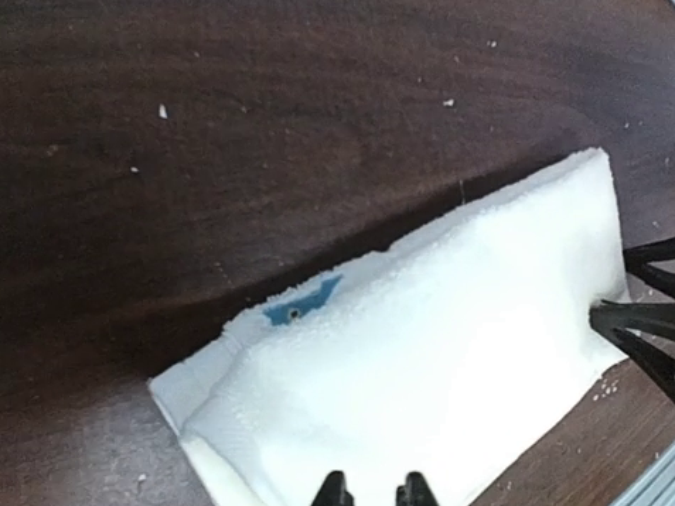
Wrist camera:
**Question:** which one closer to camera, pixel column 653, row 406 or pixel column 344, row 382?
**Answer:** pixel column 344, row 382

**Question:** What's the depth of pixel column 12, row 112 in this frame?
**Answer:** 12.6 centimeters

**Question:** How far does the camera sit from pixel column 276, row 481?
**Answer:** 14.5 centimeters

